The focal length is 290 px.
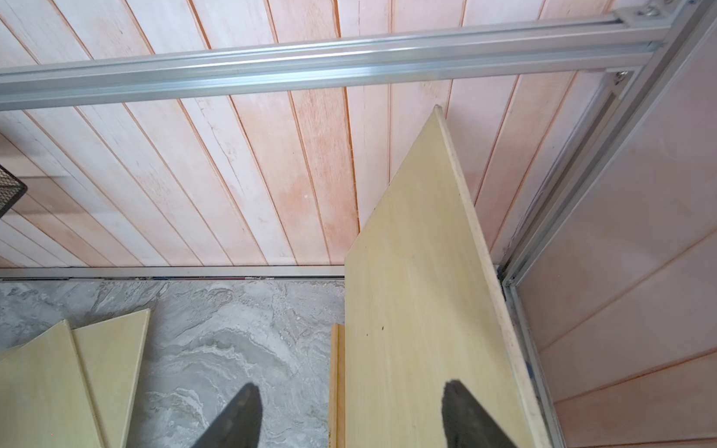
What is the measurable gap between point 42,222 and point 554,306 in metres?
0.917

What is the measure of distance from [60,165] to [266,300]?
0.373 metres

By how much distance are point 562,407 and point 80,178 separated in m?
0.818

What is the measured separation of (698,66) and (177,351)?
0.742m

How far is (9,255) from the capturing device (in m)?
0.637

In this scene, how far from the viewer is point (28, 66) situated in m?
0.329

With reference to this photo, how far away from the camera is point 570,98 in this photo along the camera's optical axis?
13.00 inches

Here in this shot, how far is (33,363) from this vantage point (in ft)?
1.551

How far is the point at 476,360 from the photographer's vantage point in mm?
191

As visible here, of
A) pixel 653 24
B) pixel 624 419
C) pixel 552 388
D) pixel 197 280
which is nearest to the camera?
pixel 653 24

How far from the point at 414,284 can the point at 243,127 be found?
0.282 metres

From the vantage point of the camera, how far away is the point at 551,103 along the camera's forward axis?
335 mm

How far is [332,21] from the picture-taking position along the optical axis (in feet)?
0.948

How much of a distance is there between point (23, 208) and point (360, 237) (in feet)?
2.013

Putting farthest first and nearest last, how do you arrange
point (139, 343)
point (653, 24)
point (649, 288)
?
1. point (139, 343)
2. point (649, 288)
3. point (653, 24)

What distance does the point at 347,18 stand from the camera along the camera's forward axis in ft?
0.938

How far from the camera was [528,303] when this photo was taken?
20.35 inches

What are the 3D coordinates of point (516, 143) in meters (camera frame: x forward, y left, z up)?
(0.375, -0.199, 0.095)

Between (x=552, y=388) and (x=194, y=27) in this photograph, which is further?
(x=552, y=388)

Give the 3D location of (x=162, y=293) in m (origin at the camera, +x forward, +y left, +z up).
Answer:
(0.584, 0.398, -0.133)

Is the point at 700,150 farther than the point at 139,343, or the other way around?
the point at 139,343

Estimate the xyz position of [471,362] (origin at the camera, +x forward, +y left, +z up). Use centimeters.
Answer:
(19.5, -7.6, -8.7)
